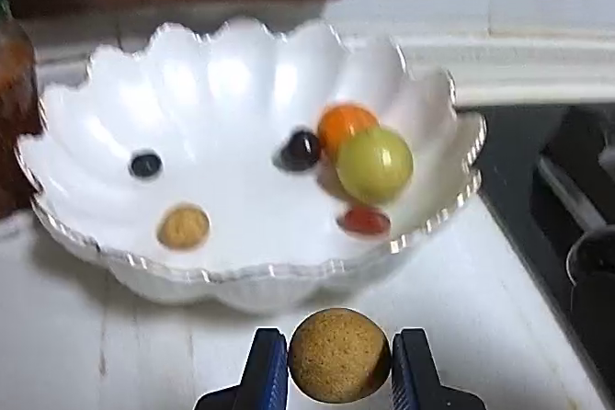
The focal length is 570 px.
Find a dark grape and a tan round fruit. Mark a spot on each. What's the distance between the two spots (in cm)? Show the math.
Dark grape: at (300, 147), depth ≈ 37.7 cm
Tan round fruit: at (339, 354), depth ≈ 11.5 cm
Difference in the image plane ≈ 7.2 cm
Depth difference = 37.7 - 11.5 = 26.2 cm
Straight-line distance = sqrt(difference in the image plane^2 + depth difference^2) = sqrt(7.2^2 + 26.2^2) = 27.2 cm
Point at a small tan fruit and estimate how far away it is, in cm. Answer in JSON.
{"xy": [183, 227], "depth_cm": 31.3}
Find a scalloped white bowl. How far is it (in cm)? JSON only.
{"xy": [252, 289], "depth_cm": 24.4}
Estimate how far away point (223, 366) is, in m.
0.28
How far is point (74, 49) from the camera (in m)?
0.43
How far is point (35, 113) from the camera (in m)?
0.33
